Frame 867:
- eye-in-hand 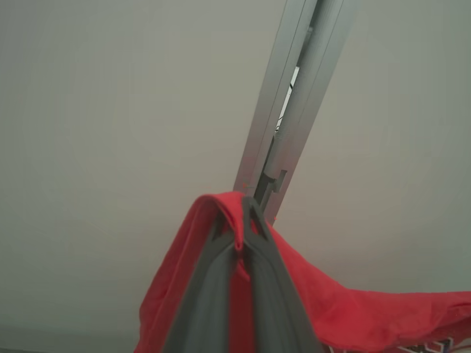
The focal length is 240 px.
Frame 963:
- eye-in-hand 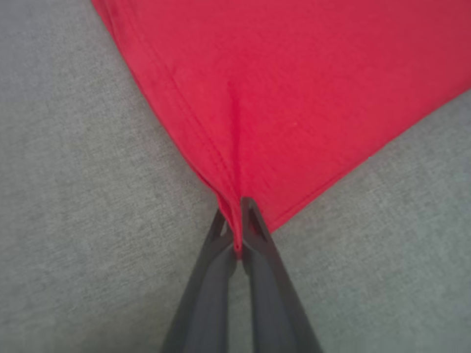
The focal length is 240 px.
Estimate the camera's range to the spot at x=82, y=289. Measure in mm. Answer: approx. 107 millimetres
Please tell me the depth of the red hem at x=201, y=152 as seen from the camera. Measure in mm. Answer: approx. 118 millimetres
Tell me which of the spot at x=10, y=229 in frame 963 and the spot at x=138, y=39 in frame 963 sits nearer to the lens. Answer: the spot at x=10, y=229 in frame 963
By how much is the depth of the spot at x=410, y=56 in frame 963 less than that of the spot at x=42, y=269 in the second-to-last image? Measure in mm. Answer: 176 millimetres
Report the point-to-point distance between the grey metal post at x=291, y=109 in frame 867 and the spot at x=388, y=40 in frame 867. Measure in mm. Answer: approx. 131 millimetres
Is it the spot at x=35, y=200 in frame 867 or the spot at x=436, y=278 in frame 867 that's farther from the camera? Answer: the spot at x=436, y=278 in frame 867
